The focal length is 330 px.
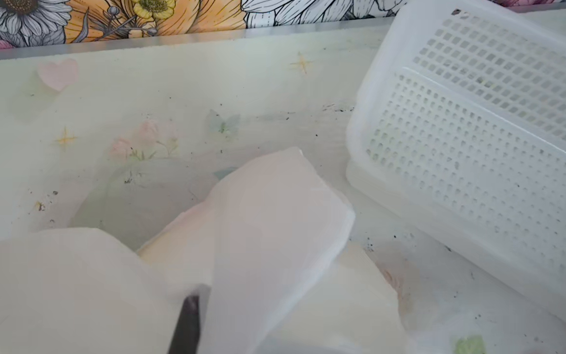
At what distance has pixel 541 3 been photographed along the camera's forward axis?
645 mm

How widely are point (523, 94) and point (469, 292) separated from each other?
0.228 m

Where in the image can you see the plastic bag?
[76,328]

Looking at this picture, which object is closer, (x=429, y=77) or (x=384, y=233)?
(x=384, y=233)

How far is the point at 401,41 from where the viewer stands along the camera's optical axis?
378mm

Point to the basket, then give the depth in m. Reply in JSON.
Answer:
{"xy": [505, 151], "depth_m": 0.489}

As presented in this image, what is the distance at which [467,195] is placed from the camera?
455 millimetres

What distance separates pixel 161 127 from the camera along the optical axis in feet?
1.260

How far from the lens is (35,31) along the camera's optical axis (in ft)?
1.209

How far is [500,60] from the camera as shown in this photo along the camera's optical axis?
0.439 meters

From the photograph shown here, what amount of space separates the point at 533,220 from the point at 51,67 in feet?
2.011

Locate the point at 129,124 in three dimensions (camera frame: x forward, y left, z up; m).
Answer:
(0.373, 0.192, 0.060)

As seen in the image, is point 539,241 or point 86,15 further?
point 539,241

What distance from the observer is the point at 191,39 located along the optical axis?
1.466ft

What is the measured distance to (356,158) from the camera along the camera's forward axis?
0.318 meters

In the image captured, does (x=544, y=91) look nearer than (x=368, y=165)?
No

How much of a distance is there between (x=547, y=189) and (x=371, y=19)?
299 millimetres

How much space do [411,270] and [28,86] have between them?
19.68 inches

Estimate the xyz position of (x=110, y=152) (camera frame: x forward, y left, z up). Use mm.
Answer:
(357, 207, 26)
